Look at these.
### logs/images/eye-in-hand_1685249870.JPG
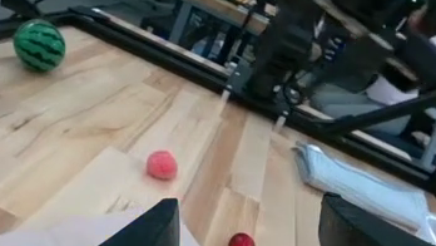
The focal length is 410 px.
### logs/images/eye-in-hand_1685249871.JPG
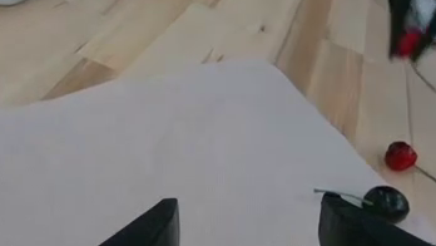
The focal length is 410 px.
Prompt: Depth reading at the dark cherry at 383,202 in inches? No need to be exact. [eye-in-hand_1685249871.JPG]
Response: 9 inches

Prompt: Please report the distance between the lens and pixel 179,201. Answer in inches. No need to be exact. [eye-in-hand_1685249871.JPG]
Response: 9 inches

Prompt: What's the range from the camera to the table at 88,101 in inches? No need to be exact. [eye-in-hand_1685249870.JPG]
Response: 20 inches

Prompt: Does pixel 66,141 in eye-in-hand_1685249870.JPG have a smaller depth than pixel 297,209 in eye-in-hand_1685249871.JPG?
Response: No

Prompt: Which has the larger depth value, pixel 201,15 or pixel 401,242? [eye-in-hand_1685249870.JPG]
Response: Pixel 201,15

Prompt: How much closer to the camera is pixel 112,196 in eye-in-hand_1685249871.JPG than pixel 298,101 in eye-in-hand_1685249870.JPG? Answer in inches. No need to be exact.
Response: 21 inches

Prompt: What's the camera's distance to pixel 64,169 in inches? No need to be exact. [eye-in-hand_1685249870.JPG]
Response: 14 inches

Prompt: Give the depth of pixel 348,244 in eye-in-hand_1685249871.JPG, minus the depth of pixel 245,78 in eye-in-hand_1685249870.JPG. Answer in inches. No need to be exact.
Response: -27 inches

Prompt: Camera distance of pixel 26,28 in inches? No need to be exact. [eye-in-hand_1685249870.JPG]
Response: 20 inches

